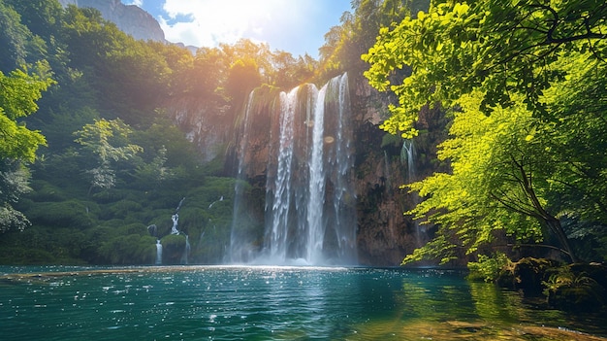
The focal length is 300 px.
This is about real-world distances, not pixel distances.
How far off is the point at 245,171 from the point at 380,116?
18614 mm

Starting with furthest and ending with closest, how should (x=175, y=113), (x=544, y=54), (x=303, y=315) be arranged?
(x=175, y=113) → (x=303, y=315) → (x=544, y=54)

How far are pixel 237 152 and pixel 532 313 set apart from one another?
3858 cm

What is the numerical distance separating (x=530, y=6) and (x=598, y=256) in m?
18.9

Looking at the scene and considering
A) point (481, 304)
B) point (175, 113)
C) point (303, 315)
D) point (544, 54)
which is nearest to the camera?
point (544, 54)

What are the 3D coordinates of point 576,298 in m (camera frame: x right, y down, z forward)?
(6.75, 3.17, 7.52)

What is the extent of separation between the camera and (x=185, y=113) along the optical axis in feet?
159

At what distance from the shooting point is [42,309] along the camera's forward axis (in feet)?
22.8

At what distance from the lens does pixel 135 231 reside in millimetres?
30891

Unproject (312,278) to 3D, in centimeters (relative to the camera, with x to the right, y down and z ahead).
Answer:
(47, 546, 1542)

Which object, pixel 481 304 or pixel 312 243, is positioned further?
pixel 312 243

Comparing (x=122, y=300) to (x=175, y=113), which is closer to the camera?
(x=122, y=300)

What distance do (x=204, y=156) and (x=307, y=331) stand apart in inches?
1693

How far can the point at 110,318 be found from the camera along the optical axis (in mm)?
6336

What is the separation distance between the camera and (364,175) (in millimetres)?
33312

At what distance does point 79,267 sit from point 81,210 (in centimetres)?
1061

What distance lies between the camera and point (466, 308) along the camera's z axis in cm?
760

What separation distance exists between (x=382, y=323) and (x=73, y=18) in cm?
6472

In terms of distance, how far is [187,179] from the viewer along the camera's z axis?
39.7 meters

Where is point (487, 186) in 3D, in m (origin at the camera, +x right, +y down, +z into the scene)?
(5.28, 0.45, 8.74)

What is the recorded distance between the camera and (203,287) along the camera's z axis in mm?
11586

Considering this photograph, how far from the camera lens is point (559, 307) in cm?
768

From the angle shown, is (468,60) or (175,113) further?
(175,113)
